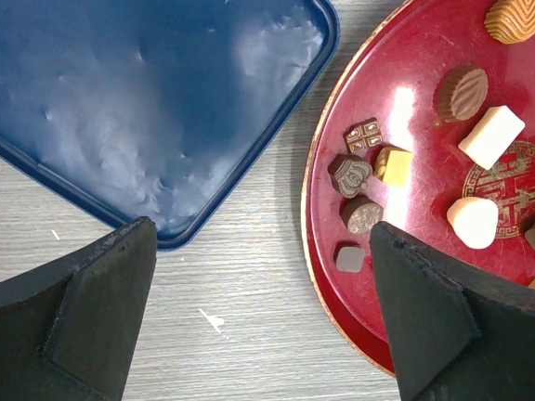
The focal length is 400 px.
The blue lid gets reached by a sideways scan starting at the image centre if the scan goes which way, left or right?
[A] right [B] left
[B]
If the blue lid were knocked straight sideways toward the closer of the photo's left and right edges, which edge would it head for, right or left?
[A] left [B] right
[A]
